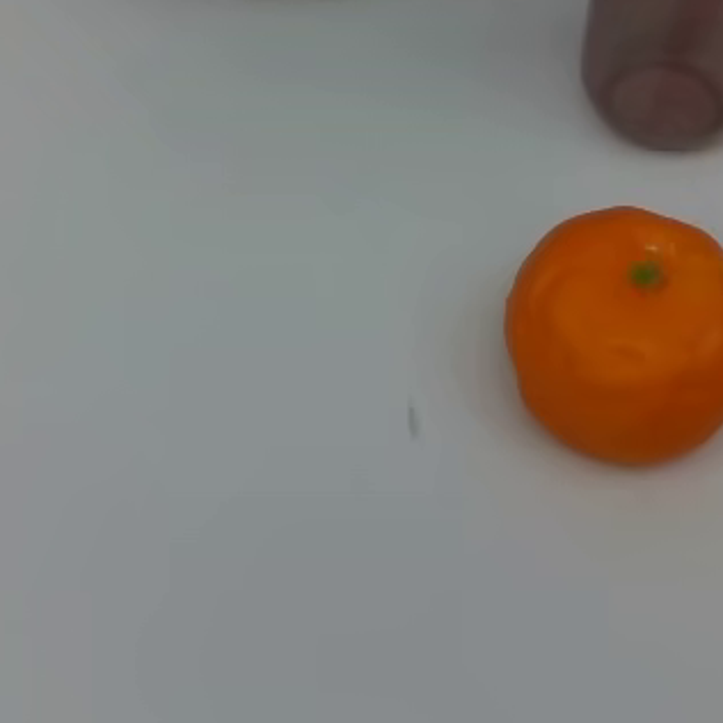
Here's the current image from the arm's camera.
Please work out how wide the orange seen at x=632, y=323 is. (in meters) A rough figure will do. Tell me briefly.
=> Width-wise, the orange seen at x=632, y=323 comes in at 0.07m.
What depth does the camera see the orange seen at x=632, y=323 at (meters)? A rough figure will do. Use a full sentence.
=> The camera's distance to the orange seen at x=632, y=323 comes out to 0.39m.
